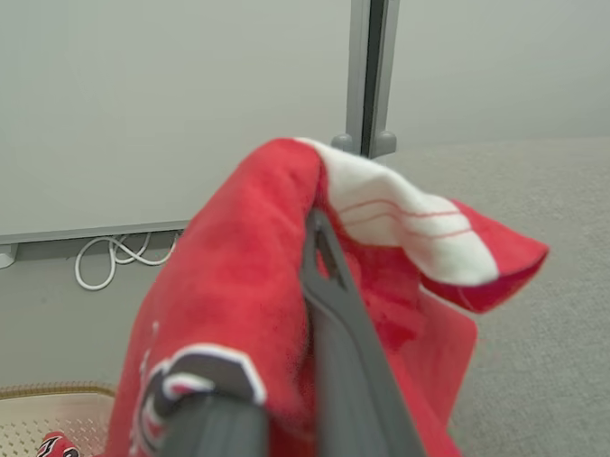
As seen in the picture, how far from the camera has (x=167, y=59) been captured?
2.216 feet

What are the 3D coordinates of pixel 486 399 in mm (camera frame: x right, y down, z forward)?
(102, 96, 255)

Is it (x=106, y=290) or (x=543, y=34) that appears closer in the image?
(x=543, y=34)

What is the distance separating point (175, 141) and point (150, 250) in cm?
26.4

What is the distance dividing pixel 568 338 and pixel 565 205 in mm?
150

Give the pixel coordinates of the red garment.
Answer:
(228, 282)

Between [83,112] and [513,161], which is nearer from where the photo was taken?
[513,161]

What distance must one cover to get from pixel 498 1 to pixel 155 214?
706 millimetres

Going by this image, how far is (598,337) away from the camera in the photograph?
0.877ft

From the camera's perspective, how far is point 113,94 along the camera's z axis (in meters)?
0.70

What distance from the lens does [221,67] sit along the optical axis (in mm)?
693

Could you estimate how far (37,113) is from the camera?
697 millimetres

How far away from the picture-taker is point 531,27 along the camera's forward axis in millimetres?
712

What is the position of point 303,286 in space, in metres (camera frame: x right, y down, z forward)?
(0.000, 0.009, 0.072)

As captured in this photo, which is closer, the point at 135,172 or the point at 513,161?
the point at 513,161

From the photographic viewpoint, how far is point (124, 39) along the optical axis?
0.65 meters

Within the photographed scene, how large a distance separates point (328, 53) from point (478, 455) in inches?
24.33

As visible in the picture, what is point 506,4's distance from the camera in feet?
2.25
